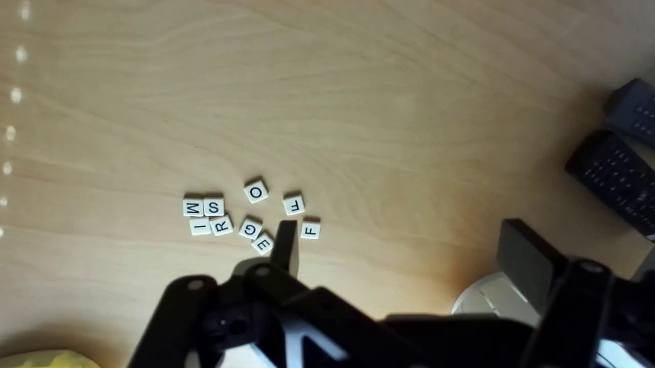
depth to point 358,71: 333 mm
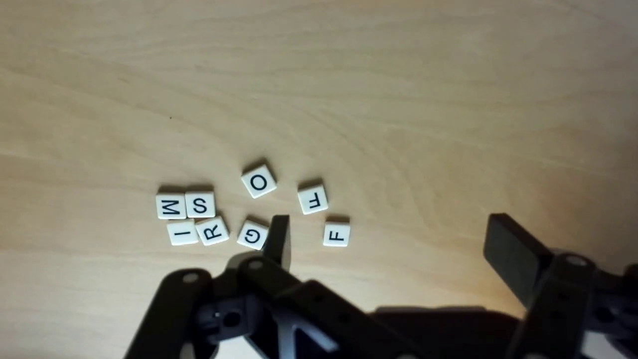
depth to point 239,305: 113 mm
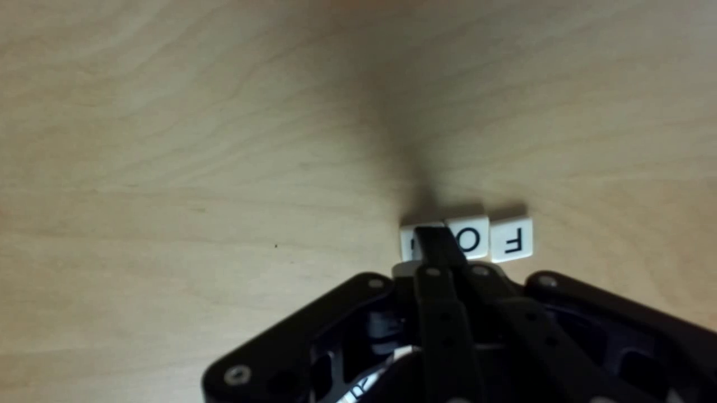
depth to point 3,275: 161 mm
